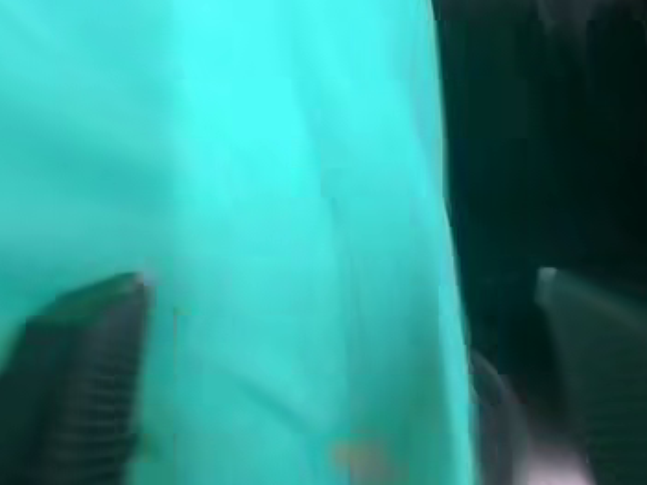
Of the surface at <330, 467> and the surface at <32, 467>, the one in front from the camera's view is the surface at <32, 467>.
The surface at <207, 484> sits 11.0 cm from the camera.
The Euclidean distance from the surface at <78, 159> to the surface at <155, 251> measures 2.0 cm.
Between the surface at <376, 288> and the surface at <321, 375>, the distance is 1.7 cm.
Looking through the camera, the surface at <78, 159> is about 11.7 cm away.
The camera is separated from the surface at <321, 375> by 11.9 cm.
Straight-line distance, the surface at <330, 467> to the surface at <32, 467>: 6.1 cm.
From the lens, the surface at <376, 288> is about 12.3 cm away.
